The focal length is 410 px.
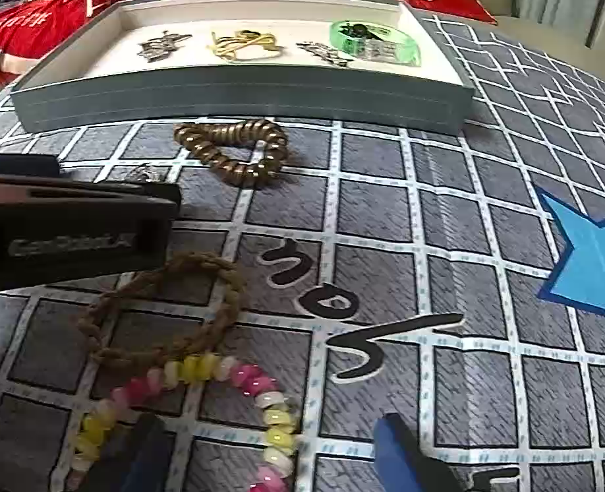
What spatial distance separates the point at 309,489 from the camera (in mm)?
105

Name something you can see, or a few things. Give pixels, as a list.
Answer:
- pink-and-yellow bead bracelet (191, 450)

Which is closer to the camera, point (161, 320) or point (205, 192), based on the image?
point (161, 320)

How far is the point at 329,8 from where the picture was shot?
0.36 m

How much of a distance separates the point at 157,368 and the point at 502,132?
10.15 inches

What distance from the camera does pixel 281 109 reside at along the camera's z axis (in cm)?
22.9

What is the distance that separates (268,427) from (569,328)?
137 mm

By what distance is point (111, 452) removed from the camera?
104 mm

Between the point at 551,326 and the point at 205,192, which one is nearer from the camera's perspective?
the point at 551,326

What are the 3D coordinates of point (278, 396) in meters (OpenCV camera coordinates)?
(-0.007, 0.045, 0.117)

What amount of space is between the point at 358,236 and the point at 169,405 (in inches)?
4.03

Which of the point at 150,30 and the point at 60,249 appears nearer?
the point at 60,249

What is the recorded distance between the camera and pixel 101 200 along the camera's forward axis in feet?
0.31

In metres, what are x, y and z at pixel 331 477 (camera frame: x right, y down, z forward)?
(0.010, 0.069, 0.108)

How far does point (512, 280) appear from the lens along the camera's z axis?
165 millimetres

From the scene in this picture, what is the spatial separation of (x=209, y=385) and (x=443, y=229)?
124 mm

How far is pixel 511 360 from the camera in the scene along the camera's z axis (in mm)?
138

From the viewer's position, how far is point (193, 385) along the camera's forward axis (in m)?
0.12
